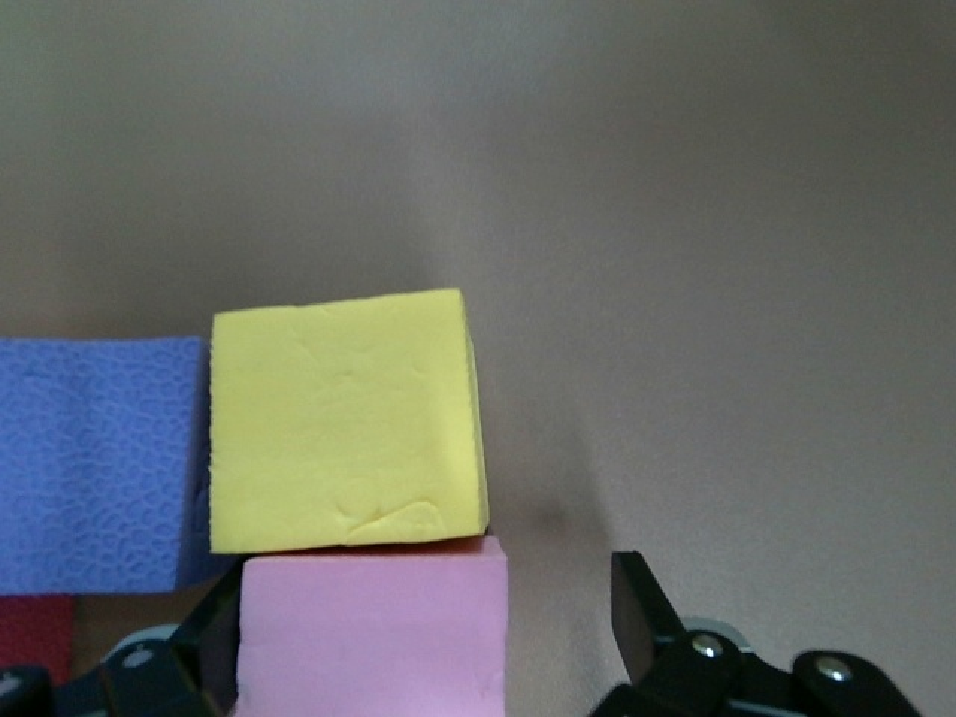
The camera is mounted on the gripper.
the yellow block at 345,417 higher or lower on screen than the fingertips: higher
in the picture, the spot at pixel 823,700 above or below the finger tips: below
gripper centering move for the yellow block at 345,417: left 2.2 cm, then up 4.9 cm
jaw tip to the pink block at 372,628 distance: 4.0 cm
